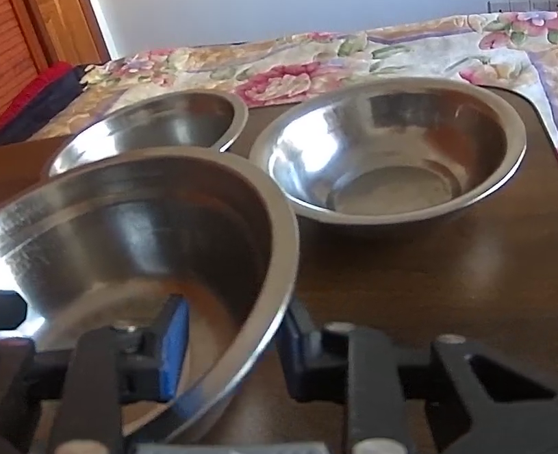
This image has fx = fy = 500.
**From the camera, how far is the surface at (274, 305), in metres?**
Its depth is about 0.121m.

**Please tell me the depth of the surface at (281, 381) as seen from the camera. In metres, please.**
That's 0.180m.

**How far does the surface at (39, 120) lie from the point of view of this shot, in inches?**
Its depth is about 46.3in.

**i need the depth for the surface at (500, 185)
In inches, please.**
Somewhere near 7.4in.

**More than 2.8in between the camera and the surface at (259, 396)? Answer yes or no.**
Yes.

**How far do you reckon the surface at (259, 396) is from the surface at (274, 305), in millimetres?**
My estimate is 72mm.

